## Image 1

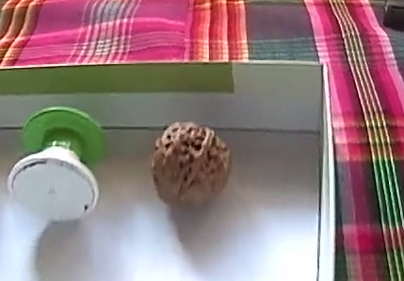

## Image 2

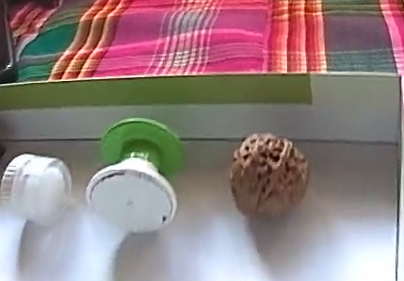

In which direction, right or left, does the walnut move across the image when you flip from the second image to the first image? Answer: left
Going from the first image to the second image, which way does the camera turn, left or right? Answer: left
